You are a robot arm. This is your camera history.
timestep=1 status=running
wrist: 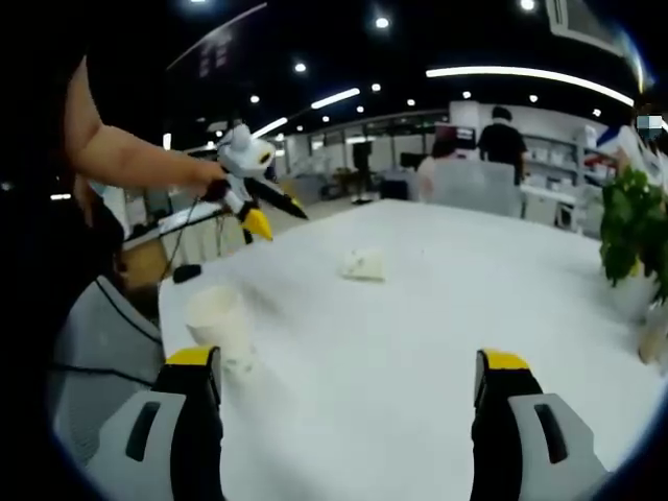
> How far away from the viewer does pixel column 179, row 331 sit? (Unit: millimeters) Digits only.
304
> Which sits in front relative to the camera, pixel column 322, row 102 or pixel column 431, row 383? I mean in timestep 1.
pixel column 431, row 383
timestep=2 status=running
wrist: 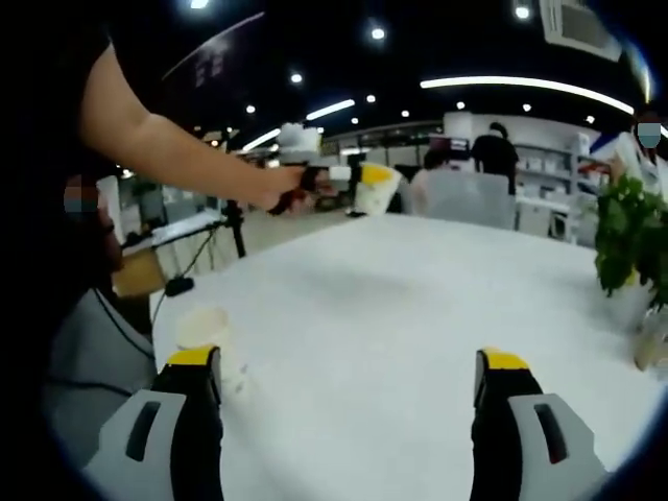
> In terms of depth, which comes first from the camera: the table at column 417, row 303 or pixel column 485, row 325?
pixel column 485, row 325
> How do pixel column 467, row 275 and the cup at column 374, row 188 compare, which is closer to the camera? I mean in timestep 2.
cup at column 374, row 188
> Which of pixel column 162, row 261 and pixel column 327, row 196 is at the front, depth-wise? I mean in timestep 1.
pixel column 162, row 261
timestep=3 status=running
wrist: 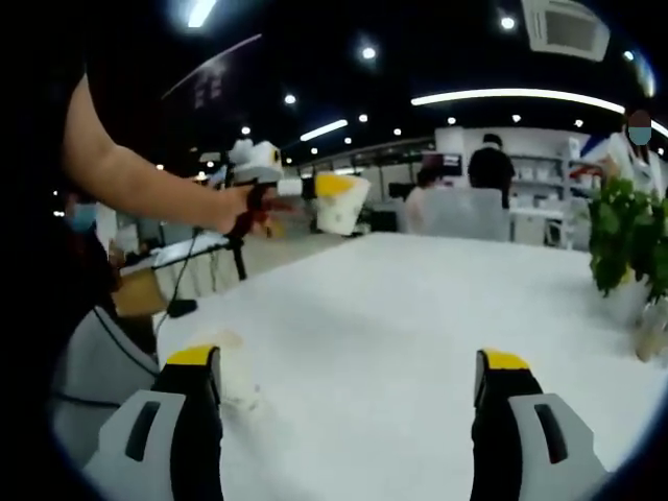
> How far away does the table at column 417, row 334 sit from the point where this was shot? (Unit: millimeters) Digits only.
359
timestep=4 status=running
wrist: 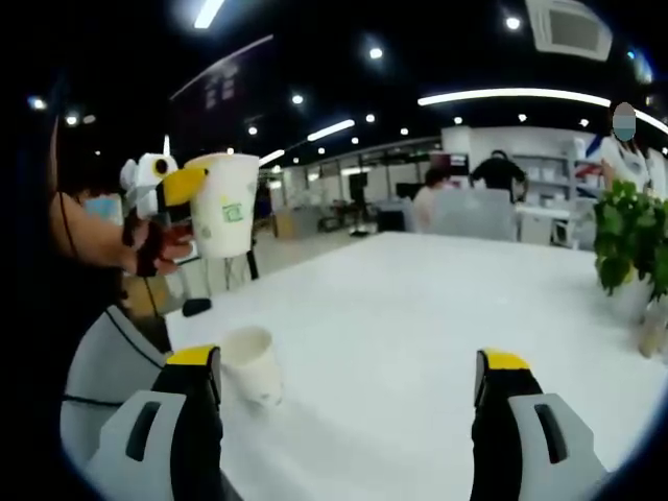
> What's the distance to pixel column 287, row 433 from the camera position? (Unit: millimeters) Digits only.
191
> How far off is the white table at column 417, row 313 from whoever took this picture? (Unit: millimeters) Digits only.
434
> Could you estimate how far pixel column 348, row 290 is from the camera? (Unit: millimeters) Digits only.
591
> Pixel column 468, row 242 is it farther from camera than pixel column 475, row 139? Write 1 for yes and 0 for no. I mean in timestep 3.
0
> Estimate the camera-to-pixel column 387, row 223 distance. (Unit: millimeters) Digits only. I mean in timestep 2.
1052
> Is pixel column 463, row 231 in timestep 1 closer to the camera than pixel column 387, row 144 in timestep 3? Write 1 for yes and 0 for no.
1
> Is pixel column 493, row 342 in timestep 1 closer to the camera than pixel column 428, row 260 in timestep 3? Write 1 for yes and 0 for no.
1
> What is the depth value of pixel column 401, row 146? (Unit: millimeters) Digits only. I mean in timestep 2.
5213
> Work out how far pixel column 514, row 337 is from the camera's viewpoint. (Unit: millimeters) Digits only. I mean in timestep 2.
262
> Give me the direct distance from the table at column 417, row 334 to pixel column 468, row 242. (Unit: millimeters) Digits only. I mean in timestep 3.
744
